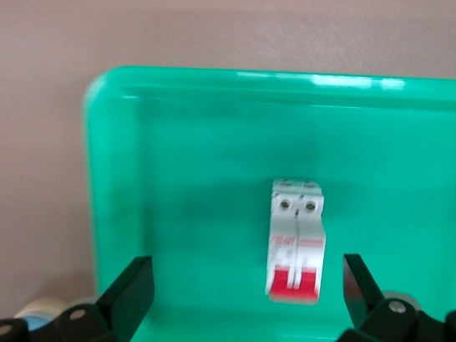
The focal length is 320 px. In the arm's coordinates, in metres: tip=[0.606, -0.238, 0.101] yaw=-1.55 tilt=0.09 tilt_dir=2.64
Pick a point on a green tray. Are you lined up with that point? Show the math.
Green tray: at (422, 162)
Spot straight below the gripper: (260, 190)
Gap right in the image ≈ 0.130 m
Gap up in the image ≈ 0.024 m
Image right, in the arm's axes = (cos(yaw), sin(yaw)) = (cos(-1.55), sin(-1.55)) = (0.021, -1.000)
Image up, in the arm's axes = (-sin(yaw), cos(yaw)) = (1.000, 0.021)
Move = gap right · image right + gap up · image up = 0.130 · (0.021, -1.000) + 0.024 · (1.000, 0.021) = (0.027, -0.129) m
Target = tip + move = (0.606, -0.238) + (0.027, -0.129) = (0.633, -0.367) m
Distance to move = √(0.027² + (-0.129)²) = 0.132 m
Lined up (within 0.02 m)? 0.132 ≥ 0.02, so no
